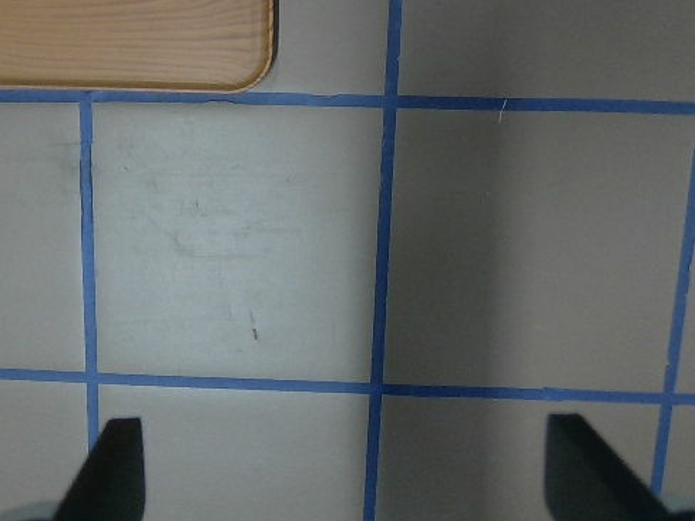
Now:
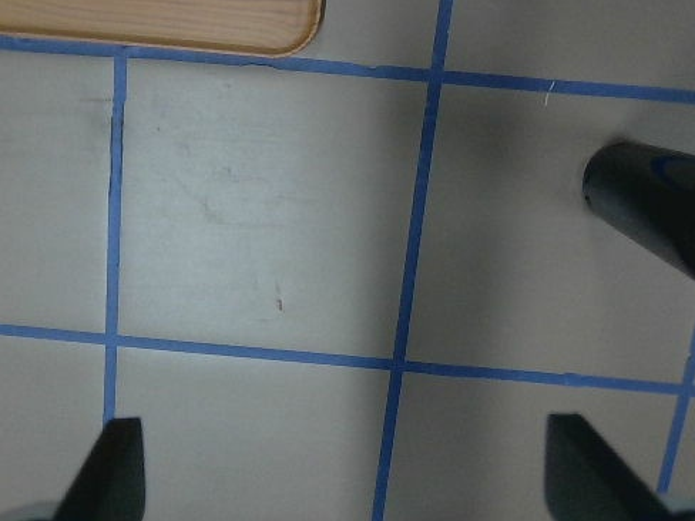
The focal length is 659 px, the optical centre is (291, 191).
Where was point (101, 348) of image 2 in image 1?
[82, 386]
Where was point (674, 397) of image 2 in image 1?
[657, 407]
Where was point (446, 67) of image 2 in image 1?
[400, 92]
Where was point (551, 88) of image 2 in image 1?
[504, 107]
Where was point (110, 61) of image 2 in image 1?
[75, 106]
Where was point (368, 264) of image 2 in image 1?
[338, 289]
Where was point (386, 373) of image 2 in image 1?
[365, 397]
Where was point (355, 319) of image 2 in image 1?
[330, 345]
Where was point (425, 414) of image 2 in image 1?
[407, 437]
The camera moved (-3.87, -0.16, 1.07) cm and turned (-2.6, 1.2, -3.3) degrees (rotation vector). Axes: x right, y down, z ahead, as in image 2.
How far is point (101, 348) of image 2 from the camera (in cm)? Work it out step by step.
In image 1: (82, 386)
Lens distortion: small
With the camera's turn undone = (82, 386) rotated by (2.6, -1.2, 3.3) degrees = (59, 343)
Shift in x = 59 − 101 = -42 px
Pixels from centre = 59 − 291 = -232 px
Depth = (focal length × move right − pixels from centre × move ahead) ÷ shift = (659 × (-3.87) − (-232) × 1.07) ÷ (-42) = (-2550.33 − (-248.24)) ÷ (-42) = -2302.09 ÷ (-42) = 54.8 cm
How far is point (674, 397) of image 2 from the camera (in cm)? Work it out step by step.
In image 1: (657, 407)
Lens distortion: small
With the camera's turn undone = (657, 407) rotated by (2.6, -1.2, 3.3) degrees = (622, 392)
Shift in x = 622 − 674 = -52 px
Pixels from centre = 622 − 291 = 331 px
Depth = (focal length × move right − pixels from centre × move ahead) ÷ shift = (659 × (-3.87) − 331 × 1.07) ÷ (-52) = (-2550.33 − 354.17) ÷ (-52) = -2904.5 ÷ (-52) = 55.9 cm
